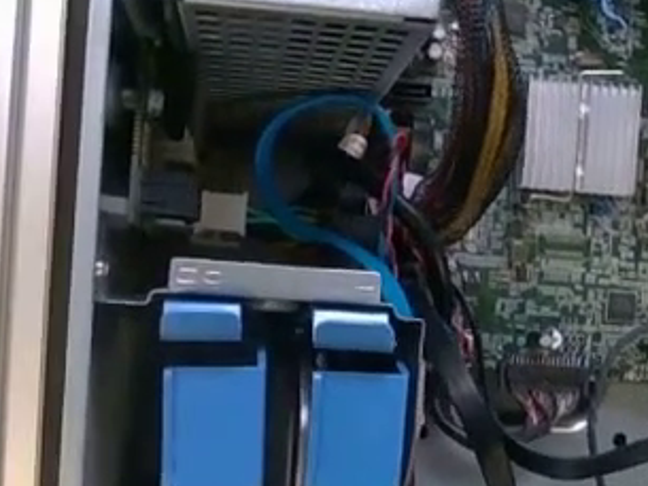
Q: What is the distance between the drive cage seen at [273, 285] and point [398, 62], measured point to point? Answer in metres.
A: 0.064m.
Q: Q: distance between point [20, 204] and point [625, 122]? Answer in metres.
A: 0.229m.
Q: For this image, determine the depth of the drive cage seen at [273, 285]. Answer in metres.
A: 0.174m.
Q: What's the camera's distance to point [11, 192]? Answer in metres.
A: 0.321m.
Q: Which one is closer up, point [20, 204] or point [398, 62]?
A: Point [398, 62].
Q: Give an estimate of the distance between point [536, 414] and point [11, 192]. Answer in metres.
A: 0.216m.
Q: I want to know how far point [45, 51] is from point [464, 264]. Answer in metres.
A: 0.179m.
